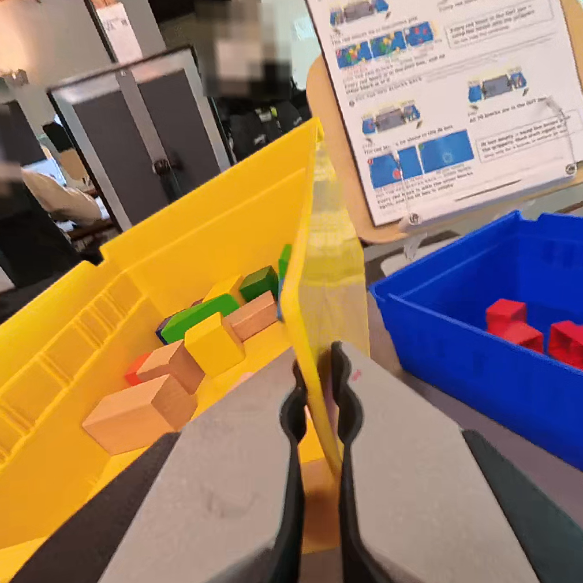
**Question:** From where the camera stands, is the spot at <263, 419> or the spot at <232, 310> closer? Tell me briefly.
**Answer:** The nearer one is the spot at <263, 419>.

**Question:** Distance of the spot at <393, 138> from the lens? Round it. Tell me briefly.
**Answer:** That's 23 inches.

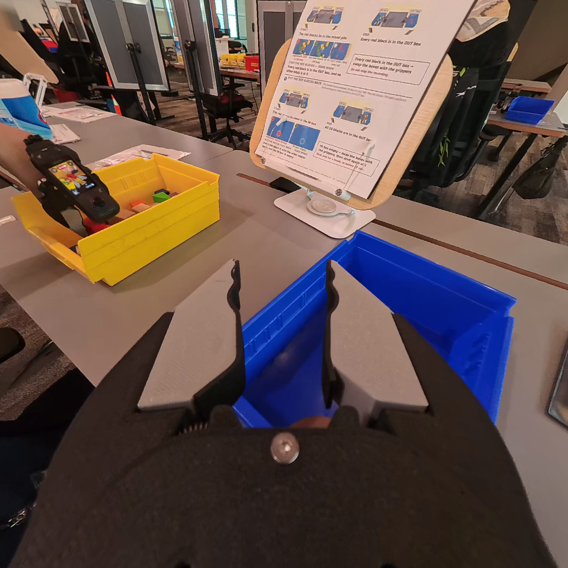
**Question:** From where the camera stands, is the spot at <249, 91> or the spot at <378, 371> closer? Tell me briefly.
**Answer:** The nearer one is the spot at <378, 371>.

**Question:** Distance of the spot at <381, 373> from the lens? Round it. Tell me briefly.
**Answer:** That's 3 inches.

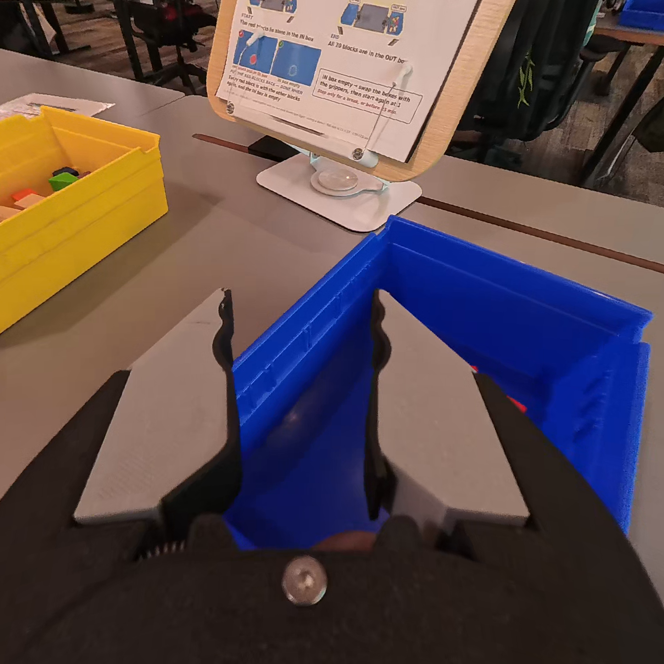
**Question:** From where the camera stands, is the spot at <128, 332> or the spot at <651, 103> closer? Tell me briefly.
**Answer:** The nearer one is the spot at <128, 332>.

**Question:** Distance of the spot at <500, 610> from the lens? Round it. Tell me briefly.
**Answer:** That's 2 inches.

